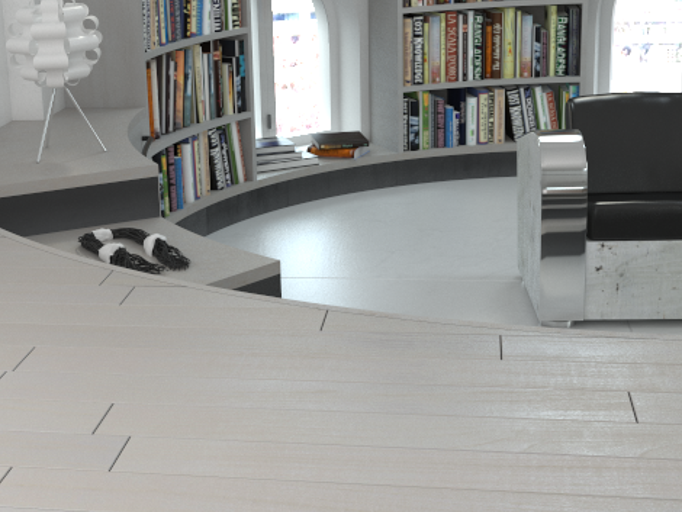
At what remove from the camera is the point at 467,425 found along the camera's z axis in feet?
6.92

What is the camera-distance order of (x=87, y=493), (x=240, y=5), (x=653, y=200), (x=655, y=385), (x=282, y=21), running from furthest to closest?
(x=282, y=21), (x=240, y=5), (x=653, y=200), (x=655, y=385), (x=87, y=493)

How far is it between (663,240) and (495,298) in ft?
2.26

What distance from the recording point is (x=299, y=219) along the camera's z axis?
6076 millimetres

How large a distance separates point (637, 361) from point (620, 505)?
0.57m

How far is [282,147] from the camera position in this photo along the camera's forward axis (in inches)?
251

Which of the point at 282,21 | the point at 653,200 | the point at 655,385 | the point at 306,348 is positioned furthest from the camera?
the point at 282,21

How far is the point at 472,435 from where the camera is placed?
2071mm

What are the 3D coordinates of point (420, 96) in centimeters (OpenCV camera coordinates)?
(40, -81, 662)

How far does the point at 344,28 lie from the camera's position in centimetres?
683

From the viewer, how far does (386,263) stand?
17.6 ft

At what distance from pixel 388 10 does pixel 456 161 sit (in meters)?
0.85

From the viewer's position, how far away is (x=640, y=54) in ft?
99.8

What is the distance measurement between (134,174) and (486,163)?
10.1 feet

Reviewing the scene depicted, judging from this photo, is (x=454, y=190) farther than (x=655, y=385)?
Yes

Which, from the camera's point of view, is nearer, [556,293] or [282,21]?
[556,293]

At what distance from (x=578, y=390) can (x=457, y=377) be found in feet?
0.67

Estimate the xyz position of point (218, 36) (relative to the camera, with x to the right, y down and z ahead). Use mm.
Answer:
(-548, -981, 5727)

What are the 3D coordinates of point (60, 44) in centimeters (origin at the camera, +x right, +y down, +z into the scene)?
(-90, -68, 406)

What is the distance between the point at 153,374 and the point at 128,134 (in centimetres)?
251

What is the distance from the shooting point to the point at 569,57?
6684mm

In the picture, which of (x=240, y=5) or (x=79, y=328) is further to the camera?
(x=240, y=5)

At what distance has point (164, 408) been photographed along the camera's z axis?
2181 millimetres
